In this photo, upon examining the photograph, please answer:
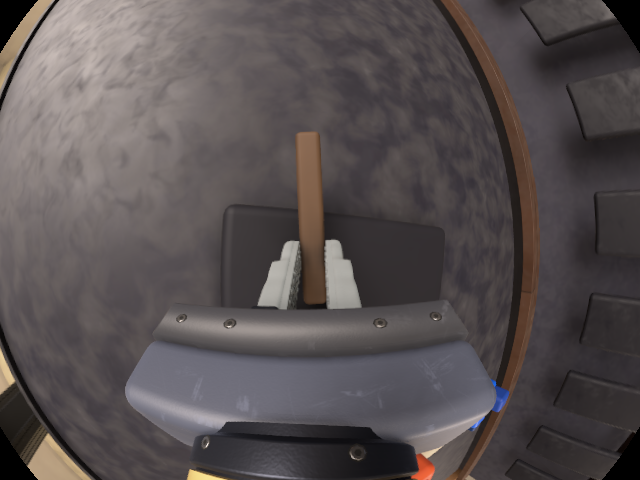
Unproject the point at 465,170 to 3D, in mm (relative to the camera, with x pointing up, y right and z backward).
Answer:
(117, 245, -308)

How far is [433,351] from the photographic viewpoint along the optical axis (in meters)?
0.054

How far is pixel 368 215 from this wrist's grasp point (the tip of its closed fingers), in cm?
9.8

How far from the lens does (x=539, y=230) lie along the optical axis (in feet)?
1.315

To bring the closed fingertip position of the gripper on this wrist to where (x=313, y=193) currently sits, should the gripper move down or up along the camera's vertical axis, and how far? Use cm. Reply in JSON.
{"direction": "up", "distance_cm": 4.1}

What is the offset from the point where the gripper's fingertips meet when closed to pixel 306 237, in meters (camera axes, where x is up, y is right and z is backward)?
(0.011, -0.004, 0.006)

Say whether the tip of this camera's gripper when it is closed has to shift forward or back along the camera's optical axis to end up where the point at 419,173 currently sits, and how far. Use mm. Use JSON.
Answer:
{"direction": "forward", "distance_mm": 101}

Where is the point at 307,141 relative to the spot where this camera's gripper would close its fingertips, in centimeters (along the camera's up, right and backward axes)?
(7.8, -0.4, 1.8)

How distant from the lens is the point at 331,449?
0.028 m

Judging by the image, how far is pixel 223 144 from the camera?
0.179m

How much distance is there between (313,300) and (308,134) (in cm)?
12.2

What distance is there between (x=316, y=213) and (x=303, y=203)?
0.038 feet

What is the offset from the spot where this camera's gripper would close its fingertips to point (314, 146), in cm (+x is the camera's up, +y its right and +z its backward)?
(7.5, 0.1, 1.7)

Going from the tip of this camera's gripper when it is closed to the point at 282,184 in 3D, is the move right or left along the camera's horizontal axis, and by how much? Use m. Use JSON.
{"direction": "left", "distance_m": 0.030}

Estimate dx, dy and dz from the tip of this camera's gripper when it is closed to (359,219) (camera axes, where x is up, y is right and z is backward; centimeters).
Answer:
(2.9, 4.2, -4.5)

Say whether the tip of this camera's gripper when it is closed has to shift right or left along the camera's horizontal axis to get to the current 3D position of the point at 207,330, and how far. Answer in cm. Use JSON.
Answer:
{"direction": "left", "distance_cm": 3.3}

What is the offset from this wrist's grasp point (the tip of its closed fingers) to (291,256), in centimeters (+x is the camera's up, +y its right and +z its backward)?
(-0.1, -1.3, 2.5)

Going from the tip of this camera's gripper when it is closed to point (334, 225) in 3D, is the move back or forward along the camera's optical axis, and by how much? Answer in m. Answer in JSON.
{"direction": "forward", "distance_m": 0.033}

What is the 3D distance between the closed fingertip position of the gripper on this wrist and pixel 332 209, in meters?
0.071
